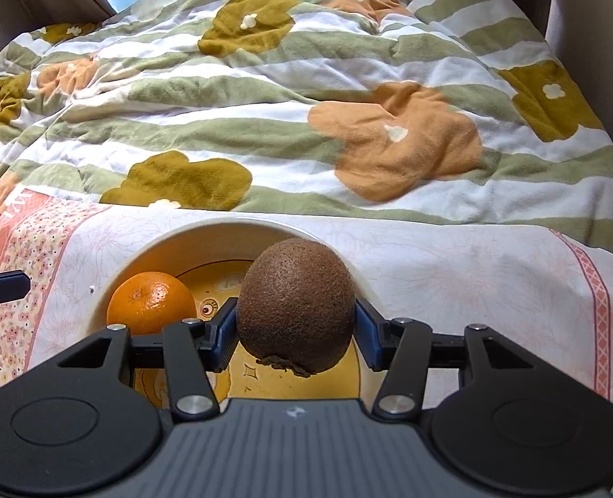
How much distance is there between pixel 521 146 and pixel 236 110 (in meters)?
0.50

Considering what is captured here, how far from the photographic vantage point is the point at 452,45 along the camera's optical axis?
1.806 feet

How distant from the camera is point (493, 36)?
23.82 inches

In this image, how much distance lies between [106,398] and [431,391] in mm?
179

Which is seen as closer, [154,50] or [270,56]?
[270,56]

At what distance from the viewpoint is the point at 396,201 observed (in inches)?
18.64

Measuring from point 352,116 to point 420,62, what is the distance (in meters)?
0.20

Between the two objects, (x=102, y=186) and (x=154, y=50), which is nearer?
(x=102, y=186)

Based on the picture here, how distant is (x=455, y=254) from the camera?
230 millimetres

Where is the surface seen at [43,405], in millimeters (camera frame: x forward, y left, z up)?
(46, 50, -32)

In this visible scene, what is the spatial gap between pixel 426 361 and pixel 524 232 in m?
0.23

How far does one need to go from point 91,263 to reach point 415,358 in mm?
279

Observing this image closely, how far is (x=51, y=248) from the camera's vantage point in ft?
0.89

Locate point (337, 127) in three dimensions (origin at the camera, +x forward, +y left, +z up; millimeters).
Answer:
(512, -50, 188)

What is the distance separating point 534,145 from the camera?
47.1 cm

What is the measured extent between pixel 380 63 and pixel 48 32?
128.6 centimetres

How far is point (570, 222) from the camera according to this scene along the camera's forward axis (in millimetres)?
377

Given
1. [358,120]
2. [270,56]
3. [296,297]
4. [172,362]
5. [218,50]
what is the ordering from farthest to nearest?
[218,50] > [270,56] > [358,120] > [296,297] > [172,362]

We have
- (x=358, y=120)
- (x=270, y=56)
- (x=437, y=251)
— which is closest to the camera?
(x=437, y=251)

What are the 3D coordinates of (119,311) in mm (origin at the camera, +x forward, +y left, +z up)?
(182, 111, -40)

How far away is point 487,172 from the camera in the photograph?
0.47 meters

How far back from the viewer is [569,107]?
0.47 meters

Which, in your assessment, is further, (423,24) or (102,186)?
(423,24)
